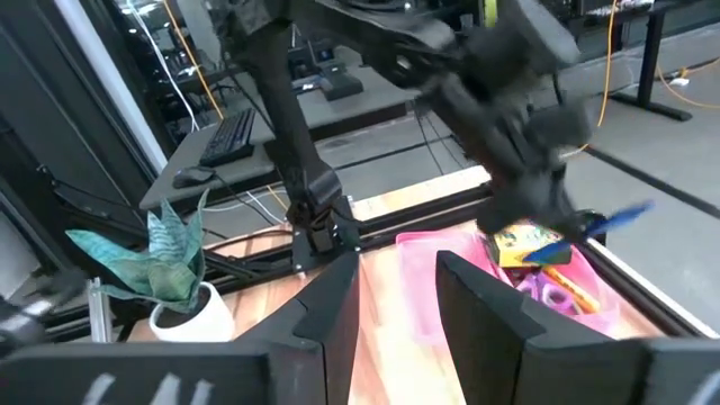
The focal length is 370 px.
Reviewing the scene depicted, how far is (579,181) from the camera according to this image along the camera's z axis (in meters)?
2.189

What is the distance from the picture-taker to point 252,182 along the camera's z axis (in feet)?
3.162

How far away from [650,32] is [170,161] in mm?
3246

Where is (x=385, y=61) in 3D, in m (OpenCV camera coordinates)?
(0.020, -0.153, 0.395)

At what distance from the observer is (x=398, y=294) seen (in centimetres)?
56.5

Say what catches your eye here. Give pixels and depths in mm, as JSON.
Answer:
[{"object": "crayon box", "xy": [527, 242], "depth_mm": 525}]

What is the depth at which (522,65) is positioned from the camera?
1.076 feet

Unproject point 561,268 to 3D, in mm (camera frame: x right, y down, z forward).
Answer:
(280, 94, 522)

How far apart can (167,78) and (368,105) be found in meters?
3.179

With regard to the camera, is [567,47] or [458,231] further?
[458,231]

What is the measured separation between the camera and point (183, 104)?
137.04 inches

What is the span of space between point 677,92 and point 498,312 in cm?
386.8

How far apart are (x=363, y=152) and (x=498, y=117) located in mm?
2840

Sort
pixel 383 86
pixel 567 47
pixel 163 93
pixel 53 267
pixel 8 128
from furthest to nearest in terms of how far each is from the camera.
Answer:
pixel 163 93, pixel 53 267, pixel 383 86, pixel 8 128, pixel 567 47

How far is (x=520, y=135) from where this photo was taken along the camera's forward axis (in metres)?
0.362

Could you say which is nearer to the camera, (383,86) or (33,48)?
(383,86)

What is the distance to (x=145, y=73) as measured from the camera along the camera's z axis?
333.2cm

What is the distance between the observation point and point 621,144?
2456mm
